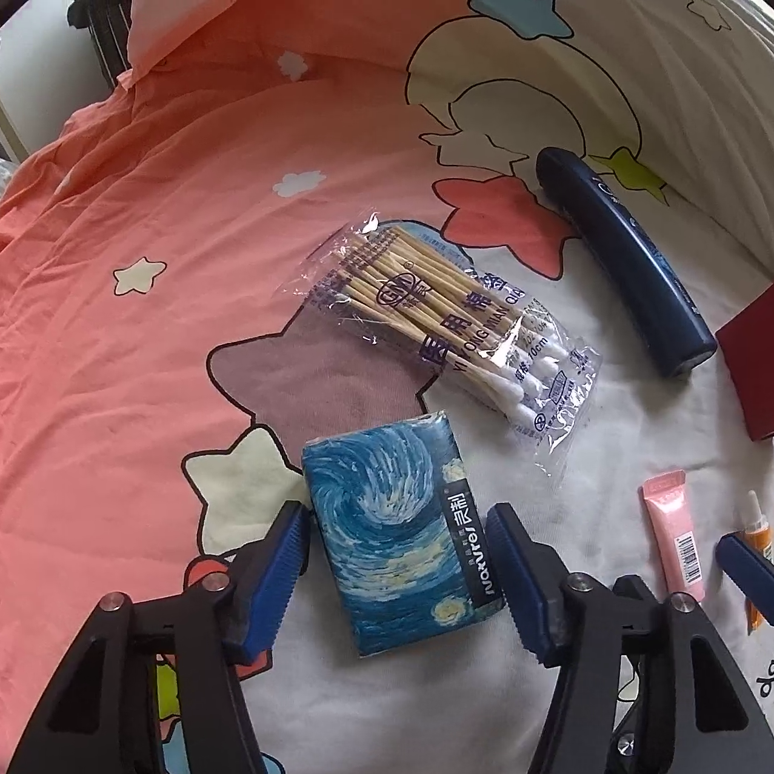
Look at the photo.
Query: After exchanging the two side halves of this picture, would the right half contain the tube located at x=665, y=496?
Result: No.
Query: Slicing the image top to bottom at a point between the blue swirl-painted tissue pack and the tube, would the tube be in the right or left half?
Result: Right.
